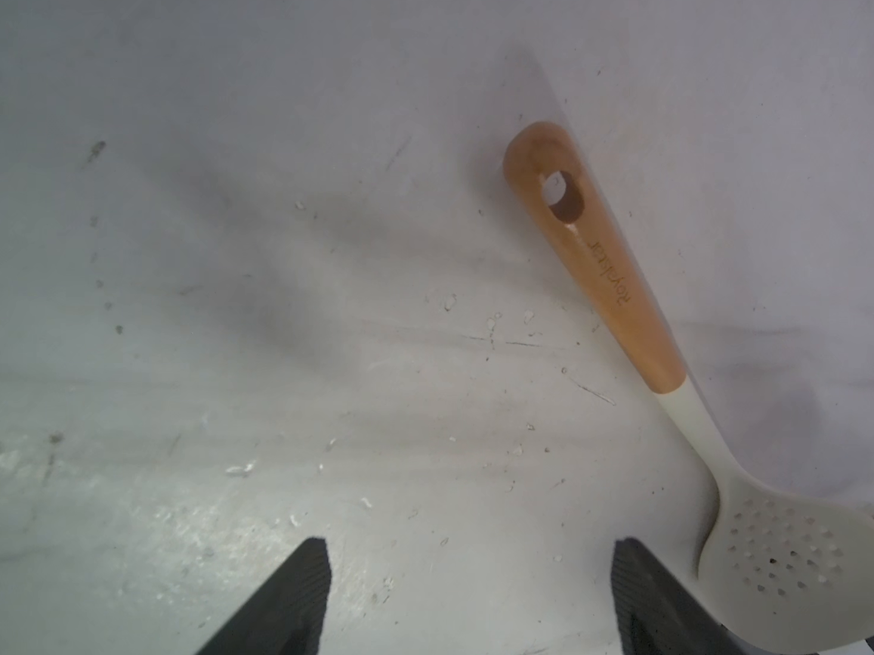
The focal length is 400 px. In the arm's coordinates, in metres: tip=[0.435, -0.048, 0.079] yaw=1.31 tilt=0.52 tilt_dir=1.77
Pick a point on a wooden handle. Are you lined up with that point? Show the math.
Wooden handle: at (578, 228)
Going straight down, the gripper lands at: (403, 444)
Offset right in the picture ≈ 0.053 m
Offset up in the picture ≈ 0.071 m
Picture right, in the arm's axes = (cos(yaw), sin(yaw)) = (cos(1.31), sin(1.31)) = (0.258, 0.966)
Picture up, in the arm's axes = (-sin(yaw), cos(yaw)) = (-0.966, 0.258)
Move = offset right · picture right + offset up · picture up = 0.053 · (0.258, 0.966) + 0.071 · (-0.966, 0.258) = (-0.055, 0.070) m
Target = tip + move = (0.435, -0.048) + (-0.055, 0.070) = (0.380, 0.022) m
Distance to move = √((-0.055)² + 0.070²) = 0.089 m
Lined up (within 0.02 m)? 0.089 ≥ 0.02, so no
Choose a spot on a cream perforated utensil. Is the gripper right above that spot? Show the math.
Cream perforated utensil: at (802, 573)
Going straight down, the gripper lands at: (403, 444)
Offset right in the picture ≈ 0.233 m
Offset up in the picture ≈ -0.122 m
Picture right, in the arm's axes = (cos(yaw), sin(yaw)) = (cos(1.31), sin(1.31)) = (0.258, 0.966)
Picture up, in the arm's axes = (-sin(yaw), cos(yaw)) = (-0.966, 0.258)
Move = offset right · picture right + offset up · picture up = 0.233 · (0.258, 0.966) + (-0.122) · (-0.966, 0.258) = (0.178, 0.194) m
Target = tip + move = (0.435, -0.048) + (0.178, 0.194) = (0.613, 0.146) m
Distance to move = √(0.178² + 0.194²) = 0.263 m
Lined up (within 0.02 m)? 0.263 ≥ 0.02, so no
